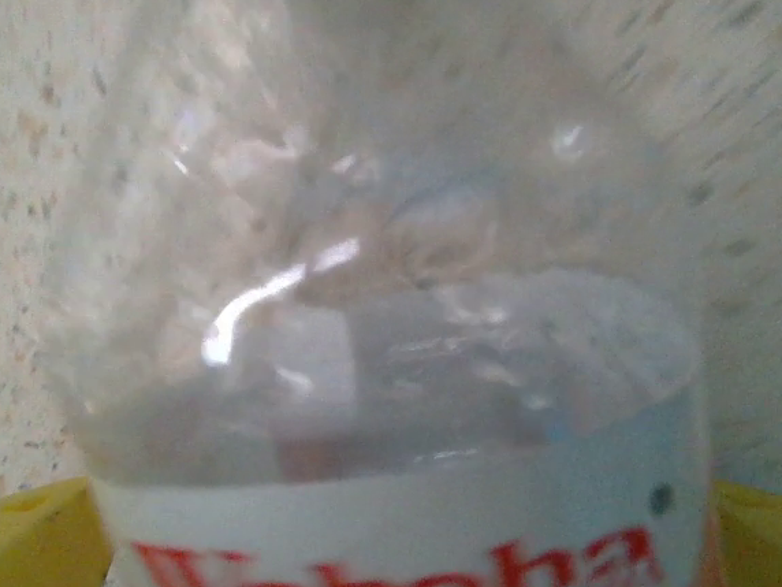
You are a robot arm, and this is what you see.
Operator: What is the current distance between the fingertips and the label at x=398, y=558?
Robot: Approx. 4.0 centimeters.
